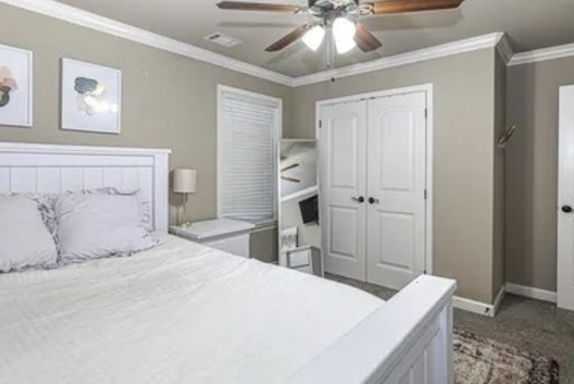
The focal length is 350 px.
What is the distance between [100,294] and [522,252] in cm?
384

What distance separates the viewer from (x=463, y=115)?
3.24 metres

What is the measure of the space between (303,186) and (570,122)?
8.15ft

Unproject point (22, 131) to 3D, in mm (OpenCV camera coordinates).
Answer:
(-1738, -400, 2182)

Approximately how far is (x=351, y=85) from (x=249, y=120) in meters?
1.19

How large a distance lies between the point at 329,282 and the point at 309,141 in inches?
107

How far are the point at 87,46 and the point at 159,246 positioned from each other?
5.23 ft

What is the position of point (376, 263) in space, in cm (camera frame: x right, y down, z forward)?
(95, 77, 385)

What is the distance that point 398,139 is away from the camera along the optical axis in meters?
3.62

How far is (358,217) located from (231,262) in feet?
7.64

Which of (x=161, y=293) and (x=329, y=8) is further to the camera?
(x=329, y=8)

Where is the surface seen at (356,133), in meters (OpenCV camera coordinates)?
(0.75, -0.65, 3.91)

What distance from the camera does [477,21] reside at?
2.73 m

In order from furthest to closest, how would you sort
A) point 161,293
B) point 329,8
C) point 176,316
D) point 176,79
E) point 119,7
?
1. point 176,79
2. point 119,7
3. point 329,8
4. point 161,293
5. point 176,316

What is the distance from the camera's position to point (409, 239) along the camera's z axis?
11.8ft

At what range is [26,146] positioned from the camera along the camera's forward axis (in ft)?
6.99

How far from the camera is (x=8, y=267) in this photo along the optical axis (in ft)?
5.19

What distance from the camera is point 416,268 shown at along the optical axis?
357 centimetres

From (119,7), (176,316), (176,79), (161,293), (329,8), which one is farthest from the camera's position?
(176,79)

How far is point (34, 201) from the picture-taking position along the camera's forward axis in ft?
6.10

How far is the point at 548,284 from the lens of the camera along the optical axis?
3543 mm

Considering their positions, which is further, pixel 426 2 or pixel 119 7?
pixel 119 7

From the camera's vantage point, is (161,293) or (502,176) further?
(502,176)
